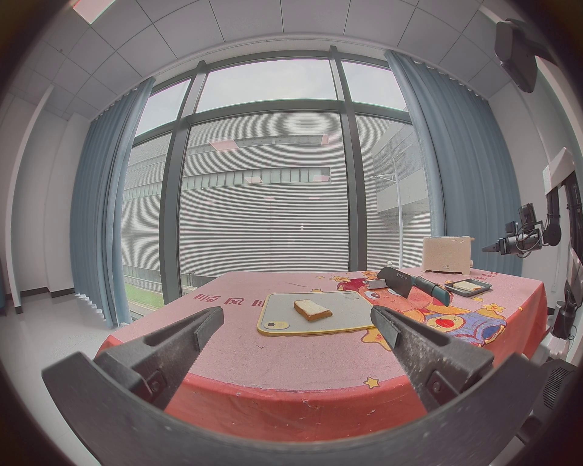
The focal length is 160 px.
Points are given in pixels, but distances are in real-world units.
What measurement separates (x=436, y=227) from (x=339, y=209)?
716 mm

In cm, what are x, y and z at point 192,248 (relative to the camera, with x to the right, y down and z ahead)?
(-80.0, 12.6, 117.0)

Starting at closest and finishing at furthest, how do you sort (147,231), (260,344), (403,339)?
1. (403,339)
2. (260,344)
3. (147,231)

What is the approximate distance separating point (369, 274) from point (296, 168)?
0.86 m

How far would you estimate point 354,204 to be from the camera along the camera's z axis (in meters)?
1.01

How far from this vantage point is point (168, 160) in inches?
41.07

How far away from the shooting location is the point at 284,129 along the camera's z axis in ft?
3.69

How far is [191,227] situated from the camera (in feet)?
3.85

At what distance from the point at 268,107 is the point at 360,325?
1.49 meters

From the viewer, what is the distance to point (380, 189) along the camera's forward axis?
1.05m

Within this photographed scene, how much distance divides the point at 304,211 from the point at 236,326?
92.2 cm

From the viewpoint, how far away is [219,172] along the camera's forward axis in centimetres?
115.6

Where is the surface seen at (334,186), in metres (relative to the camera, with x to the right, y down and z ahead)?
(0.307, -0.330, 1.097)

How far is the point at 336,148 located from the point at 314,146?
0.562 ft

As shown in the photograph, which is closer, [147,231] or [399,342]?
[399,342]

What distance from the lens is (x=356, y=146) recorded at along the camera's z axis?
3.263ft

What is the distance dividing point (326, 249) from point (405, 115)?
1.39 metres

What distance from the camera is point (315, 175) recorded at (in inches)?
43.53

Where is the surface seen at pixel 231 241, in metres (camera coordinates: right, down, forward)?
(-0.442, 0.070, 1.143)

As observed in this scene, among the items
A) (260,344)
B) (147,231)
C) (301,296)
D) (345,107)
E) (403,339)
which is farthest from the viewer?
(147,231)

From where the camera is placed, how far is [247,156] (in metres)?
1.14

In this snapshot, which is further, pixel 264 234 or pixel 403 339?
pixel 264 234

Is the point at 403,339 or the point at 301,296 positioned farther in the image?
the point at 301,296
